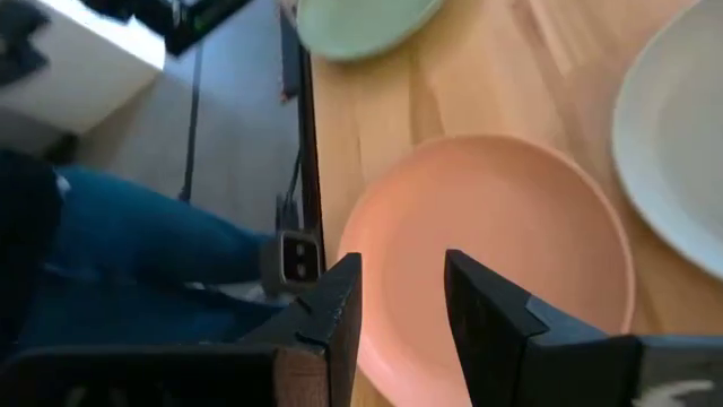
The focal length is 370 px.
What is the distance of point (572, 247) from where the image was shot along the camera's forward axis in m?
0.236

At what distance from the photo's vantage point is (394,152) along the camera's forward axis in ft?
1.085

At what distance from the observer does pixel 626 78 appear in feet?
0.739

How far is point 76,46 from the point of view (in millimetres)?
2516

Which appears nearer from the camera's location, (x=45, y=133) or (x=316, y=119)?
(x=316, y=119)

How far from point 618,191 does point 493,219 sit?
79 millimetres

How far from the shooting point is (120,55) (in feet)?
8.642

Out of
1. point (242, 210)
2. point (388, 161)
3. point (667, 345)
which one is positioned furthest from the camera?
point (242, 210)

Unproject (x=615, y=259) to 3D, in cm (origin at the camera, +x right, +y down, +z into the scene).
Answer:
(14.5, 3.3, 21.3)

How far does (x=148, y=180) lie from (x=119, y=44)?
1057 mm

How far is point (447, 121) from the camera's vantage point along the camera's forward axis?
0.311m

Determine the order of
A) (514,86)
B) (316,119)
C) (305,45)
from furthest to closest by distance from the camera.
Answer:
(305,45)
(316,119)
(514,86)

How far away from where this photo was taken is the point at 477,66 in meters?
0.311

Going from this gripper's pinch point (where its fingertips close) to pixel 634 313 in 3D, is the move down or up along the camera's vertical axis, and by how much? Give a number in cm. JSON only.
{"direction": "down", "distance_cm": 4.5}

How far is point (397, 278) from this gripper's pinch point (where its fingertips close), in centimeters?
18.9

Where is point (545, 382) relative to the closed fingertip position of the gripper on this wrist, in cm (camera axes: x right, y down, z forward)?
(1.7, 0.9, -5.3)

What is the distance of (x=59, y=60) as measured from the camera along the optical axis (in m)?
2.566

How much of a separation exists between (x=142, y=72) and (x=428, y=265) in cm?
324.3

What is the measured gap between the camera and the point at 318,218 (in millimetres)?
356

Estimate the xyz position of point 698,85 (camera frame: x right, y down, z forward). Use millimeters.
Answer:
(202, -72, 221)

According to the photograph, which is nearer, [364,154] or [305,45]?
[364,154]

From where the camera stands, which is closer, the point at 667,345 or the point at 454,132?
the point at 667,345

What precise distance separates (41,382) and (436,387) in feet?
0.838

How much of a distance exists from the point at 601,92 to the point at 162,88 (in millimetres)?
3032

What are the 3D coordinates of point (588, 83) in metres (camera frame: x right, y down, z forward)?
(0.157, -0.086, 0.259)

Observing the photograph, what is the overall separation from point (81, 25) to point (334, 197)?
9.926 ft

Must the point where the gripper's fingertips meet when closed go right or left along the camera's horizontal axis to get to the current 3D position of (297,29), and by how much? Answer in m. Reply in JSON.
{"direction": "left", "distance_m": 0.091}
